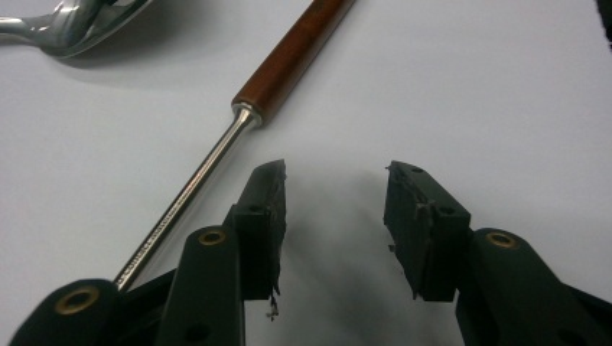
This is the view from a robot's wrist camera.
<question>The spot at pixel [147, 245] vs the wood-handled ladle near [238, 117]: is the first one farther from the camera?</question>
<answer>no</answer>
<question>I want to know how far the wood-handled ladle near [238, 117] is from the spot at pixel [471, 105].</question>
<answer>That's roughly 12.3 cm.</answer>
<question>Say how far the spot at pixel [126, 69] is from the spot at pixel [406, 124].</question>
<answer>Somewhere around 16.1 cm.</answer>
